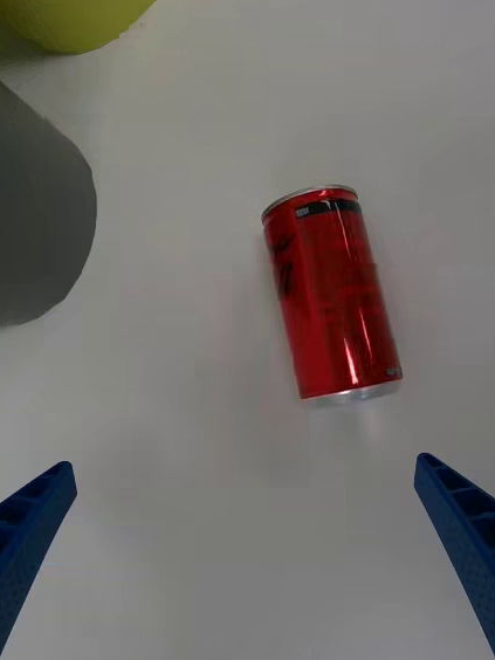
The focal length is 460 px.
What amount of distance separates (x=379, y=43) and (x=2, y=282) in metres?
0.260

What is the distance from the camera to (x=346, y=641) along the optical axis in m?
0.244

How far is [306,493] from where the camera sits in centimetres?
26.0

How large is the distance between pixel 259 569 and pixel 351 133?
26.0 cm

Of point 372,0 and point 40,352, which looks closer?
point 372,0

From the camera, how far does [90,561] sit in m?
0.306

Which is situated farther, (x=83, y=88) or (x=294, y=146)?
(x=83, y=88)

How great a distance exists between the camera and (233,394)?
0.281 meters

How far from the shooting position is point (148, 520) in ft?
0.964

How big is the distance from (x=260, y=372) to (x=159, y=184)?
0.145 m

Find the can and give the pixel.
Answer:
(330, 295)

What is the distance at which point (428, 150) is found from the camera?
0.827 feet

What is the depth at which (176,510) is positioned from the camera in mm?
287

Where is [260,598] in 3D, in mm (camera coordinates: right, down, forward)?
(7, 157, 263)

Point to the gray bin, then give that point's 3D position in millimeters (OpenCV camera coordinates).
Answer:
(18,221), at (-129, -61, 259)

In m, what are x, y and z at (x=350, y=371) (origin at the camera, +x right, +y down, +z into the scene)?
(0.048, 0.019, 0.212)

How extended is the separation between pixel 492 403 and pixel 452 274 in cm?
7.0

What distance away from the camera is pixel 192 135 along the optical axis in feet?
1.003

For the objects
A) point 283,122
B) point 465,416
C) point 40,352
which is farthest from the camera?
point 40,352
